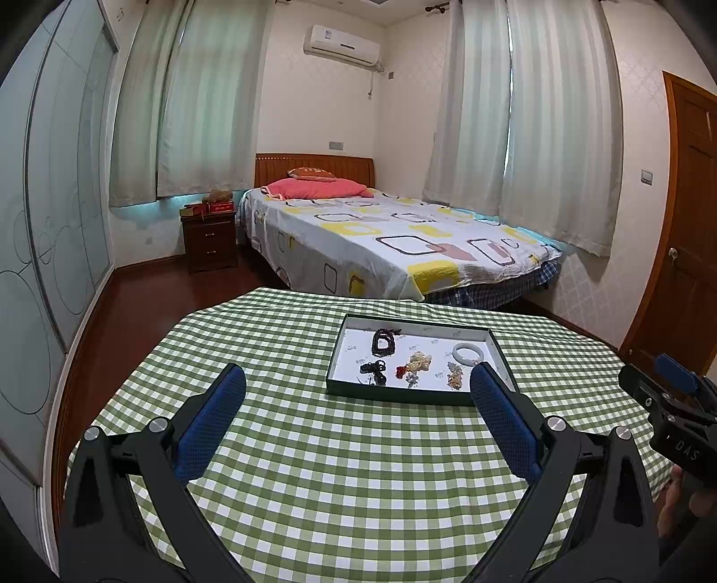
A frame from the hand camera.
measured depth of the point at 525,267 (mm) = 1247
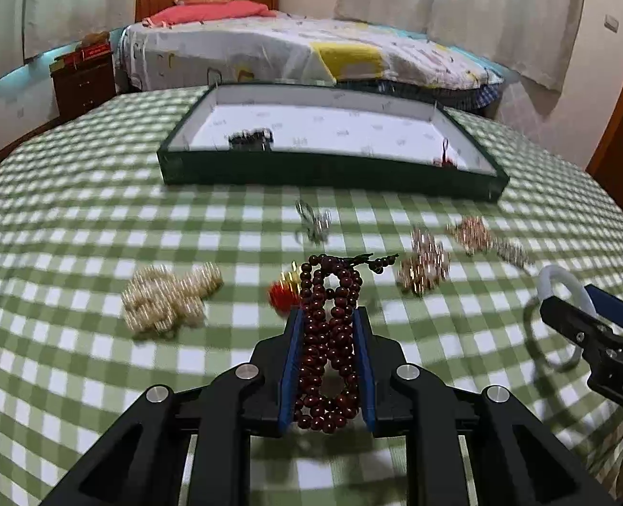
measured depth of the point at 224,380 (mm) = 72
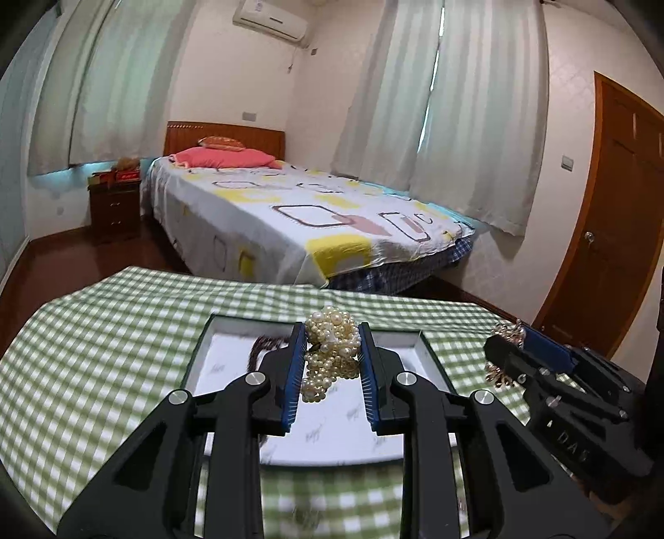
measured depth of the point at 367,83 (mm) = 1736
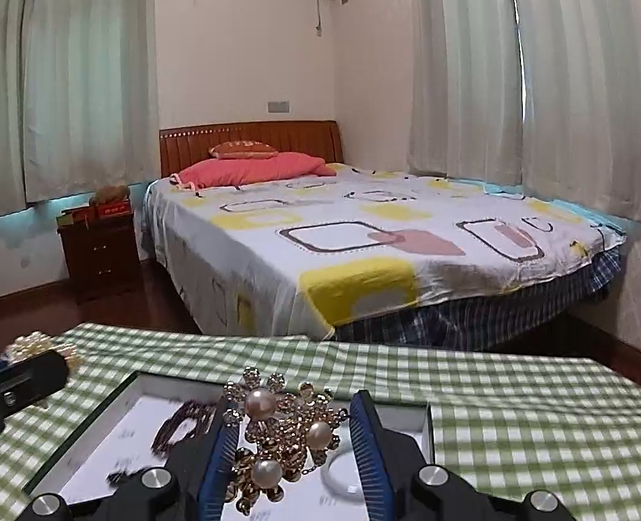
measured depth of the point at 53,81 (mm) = 1709
